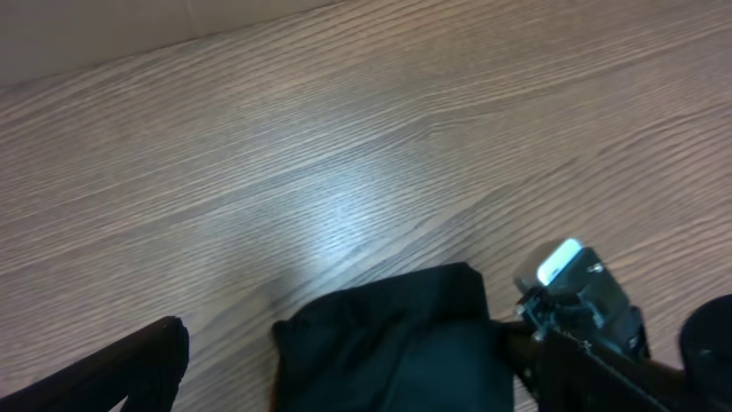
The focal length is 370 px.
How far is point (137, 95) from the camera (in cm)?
36.0
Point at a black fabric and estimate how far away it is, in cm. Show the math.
Pixel: (387, 345)
Edges: (275, 337), (495, 337)
Apparent span = 495 − 275 = 220 px
True span ≈ 19.2 cm
Distance from the camera = focal length × true span / apparent span = 370 × 19.2 / 220 = 32.3 cm
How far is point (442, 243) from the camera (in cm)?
38.7
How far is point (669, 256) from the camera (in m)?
0.43
